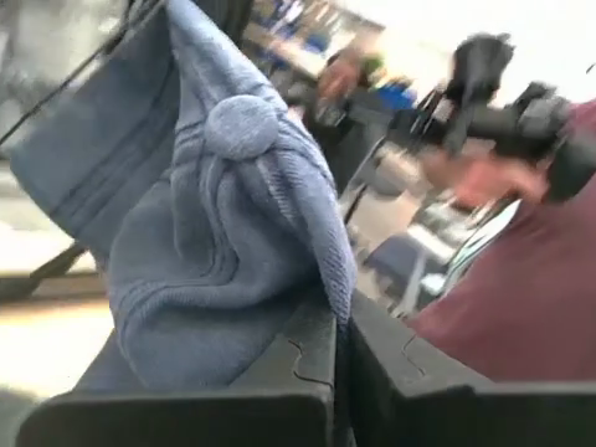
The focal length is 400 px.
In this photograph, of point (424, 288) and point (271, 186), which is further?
point (424, 288)

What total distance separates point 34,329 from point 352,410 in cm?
67.5

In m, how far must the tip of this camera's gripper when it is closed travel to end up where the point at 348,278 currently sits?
0.017

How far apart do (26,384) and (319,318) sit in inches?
24.05

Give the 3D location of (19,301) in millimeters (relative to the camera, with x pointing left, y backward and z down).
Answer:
(443, -623, 123)

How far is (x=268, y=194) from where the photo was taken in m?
0.104

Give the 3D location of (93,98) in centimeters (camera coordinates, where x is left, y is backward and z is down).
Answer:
(7.8, -15.2, -4.8)

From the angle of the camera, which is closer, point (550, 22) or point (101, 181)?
point (101, 181)

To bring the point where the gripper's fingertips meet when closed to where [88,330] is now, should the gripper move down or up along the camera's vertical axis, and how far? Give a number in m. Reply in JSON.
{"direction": "down", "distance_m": 0.154}

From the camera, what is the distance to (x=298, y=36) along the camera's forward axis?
5188 millimetres

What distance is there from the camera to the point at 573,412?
1.36 inches

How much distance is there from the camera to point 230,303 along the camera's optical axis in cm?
10.7

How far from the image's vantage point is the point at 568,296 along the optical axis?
0.599 m

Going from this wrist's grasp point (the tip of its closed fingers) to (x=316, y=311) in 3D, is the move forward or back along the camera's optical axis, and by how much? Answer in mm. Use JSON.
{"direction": "back", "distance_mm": 22}

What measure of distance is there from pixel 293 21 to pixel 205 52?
5650 millimetres

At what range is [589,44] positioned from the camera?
119.40 inches

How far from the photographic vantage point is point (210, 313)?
0.365 feet

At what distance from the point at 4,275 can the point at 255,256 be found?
2.340 ft

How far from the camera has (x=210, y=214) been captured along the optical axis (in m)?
0.115

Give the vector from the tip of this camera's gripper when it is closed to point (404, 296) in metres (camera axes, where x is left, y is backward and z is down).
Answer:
(-0.516, -1.884, 0.340)

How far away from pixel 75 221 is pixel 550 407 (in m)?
0.163

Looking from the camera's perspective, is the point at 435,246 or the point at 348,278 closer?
the point at 348,278

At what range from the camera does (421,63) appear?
4.180 m

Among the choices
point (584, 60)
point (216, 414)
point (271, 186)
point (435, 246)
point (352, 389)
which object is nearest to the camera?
point (216, 414)

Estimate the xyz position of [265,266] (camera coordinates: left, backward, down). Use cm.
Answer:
(0.9, -10.6, 1.1)

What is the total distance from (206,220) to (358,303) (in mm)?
53

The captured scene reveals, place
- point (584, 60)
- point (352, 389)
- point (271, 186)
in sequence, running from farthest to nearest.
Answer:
point (584, 60) → point (271, 186) → point (352, 389)
